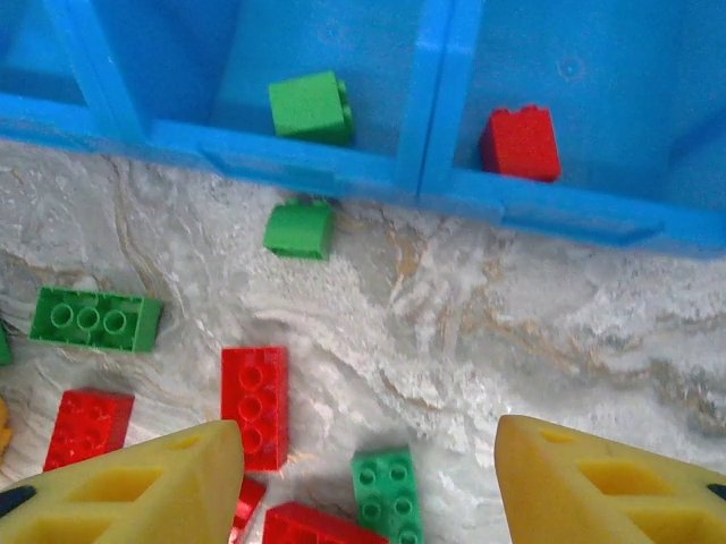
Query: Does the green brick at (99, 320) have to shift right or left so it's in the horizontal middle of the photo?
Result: right
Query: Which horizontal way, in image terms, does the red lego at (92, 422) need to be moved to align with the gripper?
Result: right
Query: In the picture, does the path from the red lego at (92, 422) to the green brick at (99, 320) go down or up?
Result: up
